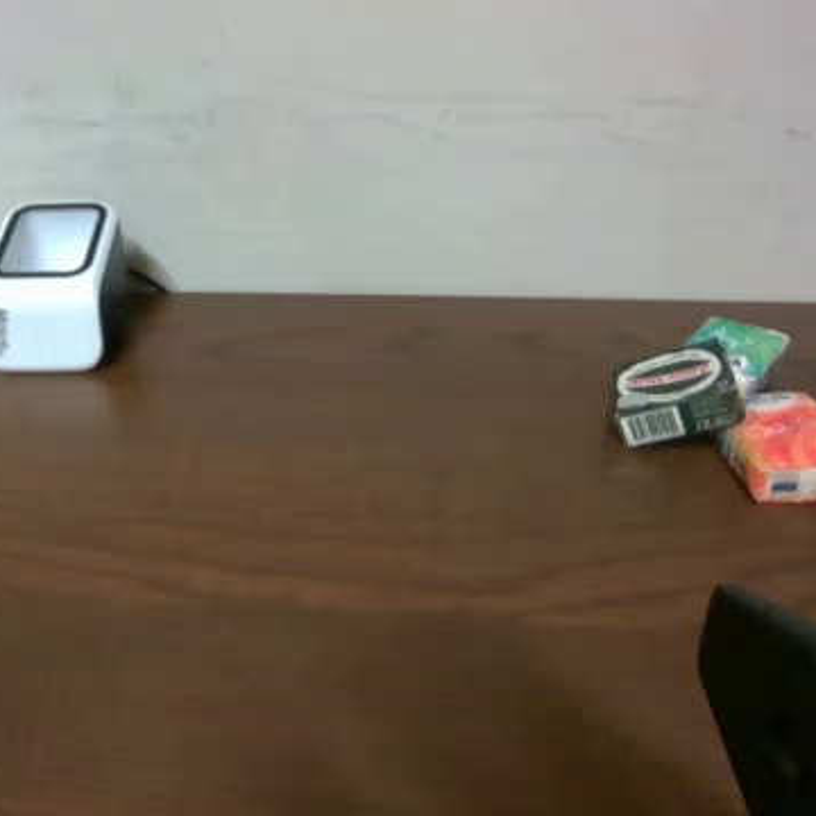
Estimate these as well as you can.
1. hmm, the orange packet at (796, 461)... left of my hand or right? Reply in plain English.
My answer: right.
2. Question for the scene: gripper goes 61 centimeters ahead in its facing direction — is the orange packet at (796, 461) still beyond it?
no
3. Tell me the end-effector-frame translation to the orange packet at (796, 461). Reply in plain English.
It's 24.4 centimeters to the right, 10.5 centimeters down and 25.0 centimeters forward.
